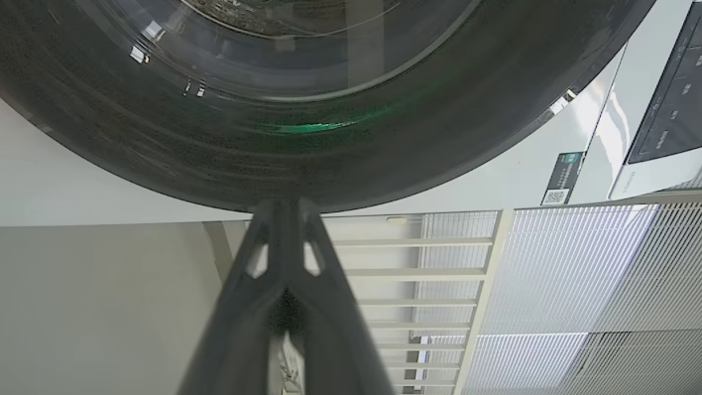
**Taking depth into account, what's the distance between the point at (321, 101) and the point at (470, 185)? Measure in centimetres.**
19.0 centimetres

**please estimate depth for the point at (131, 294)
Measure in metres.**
1.138 metres

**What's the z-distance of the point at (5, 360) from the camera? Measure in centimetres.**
67.8 centimetres

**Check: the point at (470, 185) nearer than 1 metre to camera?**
Yes

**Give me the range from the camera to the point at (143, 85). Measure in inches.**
14.4 inches

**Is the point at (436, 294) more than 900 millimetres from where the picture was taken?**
Yes

